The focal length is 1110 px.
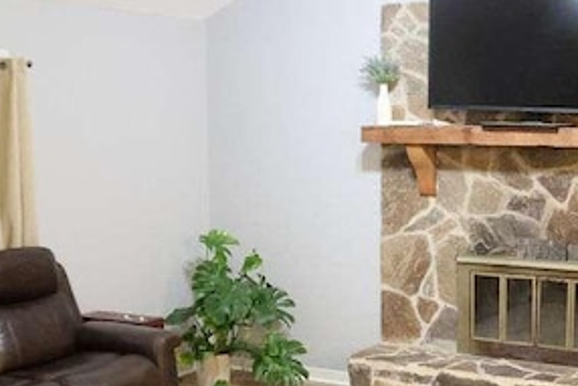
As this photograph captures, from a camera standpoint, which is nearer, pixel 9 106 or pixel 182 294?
pixel 9 106

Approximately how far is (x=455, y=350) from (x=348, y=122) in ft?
5.03

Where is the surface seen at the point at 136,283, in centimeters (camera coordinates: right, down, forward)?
(-93, 56, 694)

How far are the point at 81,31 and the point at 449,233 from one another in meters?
2.39

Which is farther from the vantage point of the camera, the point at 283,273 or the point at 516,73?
the point at 283,273

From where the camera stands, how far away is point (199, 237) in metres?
7.42

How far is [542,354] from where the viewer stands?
242 inches

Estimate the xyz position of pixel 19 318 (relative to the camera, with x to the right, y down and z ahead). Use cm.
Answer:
(-133, 63, 570)

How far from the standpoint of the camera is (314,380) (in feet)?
23.1

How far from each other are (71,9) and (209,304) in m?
1.83

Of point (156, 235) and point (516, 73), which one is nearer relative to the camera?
point (516, 73)

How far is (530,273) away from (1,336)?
282 cm

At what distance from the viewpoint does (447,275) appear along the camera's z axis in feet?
21.4

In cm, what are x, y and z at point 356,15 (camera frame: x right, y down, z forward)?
(41, -106, 676)

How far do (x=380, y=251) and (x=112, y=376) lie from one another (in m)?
2.02

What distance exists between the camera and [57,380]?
17.3ft

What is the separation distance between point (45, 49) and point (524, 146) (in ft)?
8.74

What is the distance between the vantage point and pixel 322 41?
690 cm

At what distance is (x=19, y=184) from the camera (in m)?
6.05

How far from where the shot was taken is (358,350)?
6750mm

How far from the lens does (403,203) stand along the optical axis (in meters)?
6.67
